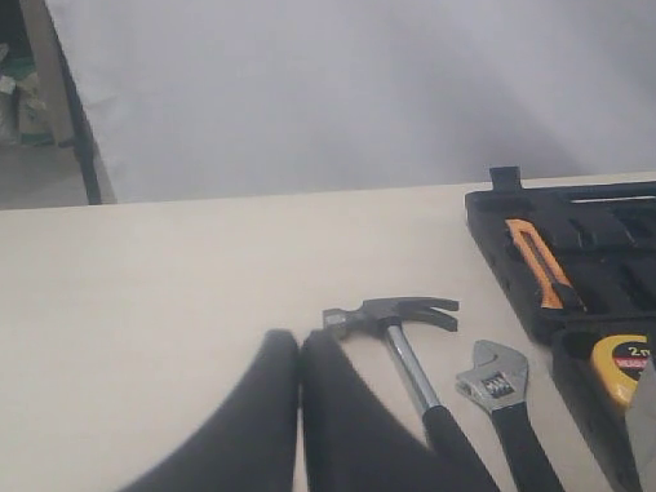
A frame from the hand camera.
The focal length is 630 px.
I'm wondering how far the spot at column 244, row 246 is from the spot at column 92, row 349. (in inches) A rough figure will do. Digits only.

6

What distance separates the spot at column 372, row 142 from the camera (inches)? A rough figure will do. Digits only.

30

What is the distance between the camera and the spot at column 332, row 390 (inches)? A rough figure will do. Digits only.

4

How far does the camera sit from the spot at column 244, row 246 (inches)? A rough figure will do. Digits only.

22

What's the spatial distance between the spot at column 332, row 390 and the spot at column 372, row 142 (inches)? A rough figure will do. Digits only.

27

